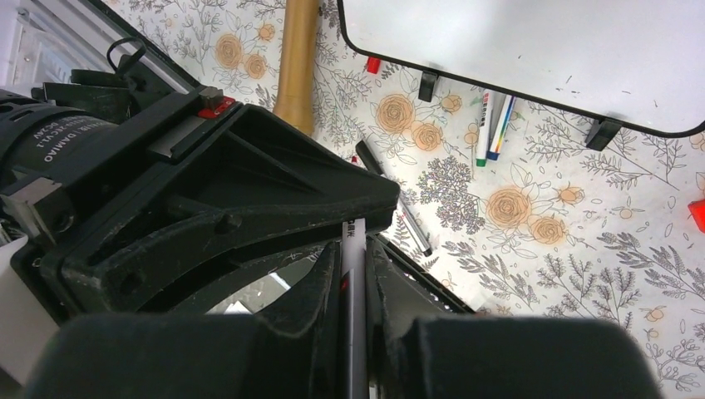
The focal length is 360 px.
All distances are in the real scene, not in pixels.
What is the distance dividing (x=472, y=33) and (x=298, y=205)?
222mm

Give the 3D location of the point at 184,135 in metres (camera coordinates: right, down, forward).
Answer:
(-0.065, -0.026, 0.136)

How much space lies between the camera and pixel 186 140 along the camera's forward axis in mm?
134

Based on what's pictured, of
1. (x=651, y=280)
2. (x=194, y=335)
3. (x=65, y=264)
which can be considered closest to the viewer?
(x=194, y=335)

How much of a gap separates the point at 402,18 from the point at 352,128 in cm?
12.6

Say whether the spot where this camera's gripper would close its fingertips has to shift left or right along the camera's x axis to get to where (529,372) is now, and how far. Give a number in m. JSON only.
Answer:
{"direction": "right", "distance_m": 0.016}

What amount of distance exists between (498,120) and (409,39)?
110mm

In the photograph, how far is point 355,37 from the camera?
33.5 centimetres

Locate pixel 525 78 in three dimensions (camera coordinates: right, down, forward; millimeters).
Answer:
(138, -102, 291)

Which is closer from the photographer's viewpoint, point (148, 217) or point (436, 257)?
point (148, 217)

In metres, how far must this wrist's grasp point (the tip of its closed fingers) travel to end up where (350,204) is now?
0.018

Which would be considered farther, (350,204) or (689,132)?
(689,132)

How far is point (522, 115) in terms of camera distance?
330mm

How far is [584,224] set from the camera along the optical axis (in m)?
0.332

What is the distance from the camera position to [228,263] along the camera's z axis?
142mm

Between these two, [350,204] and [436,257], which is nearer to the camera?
[350,204]

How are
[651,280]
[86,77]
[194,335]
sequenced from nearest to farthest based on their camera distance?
1. [194,335]
2. [651,280]
3. [86,77]

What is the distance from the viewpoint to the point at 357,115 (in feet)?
1.265

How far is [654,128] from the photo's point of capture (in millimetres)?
277

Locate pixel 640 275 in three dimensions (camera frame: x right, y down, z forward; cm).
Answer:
(26.0, 6.6, 32.5)

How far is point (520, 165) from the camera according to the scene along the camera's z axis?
0.340 m

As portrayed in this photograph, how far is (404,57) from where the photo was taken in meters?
0.329

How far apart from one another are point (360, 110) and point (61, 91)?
0.278m

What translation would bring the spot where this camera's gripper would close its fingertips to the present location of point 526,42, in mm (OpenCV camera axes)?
(128, -138, 116)

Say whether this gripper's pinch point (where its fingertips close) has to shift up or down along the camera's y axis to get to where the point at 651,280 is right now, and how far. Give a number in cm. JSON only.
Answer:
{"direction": "down", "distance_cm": 5.1}

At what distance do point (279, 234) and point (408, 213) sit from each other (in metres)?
0.260
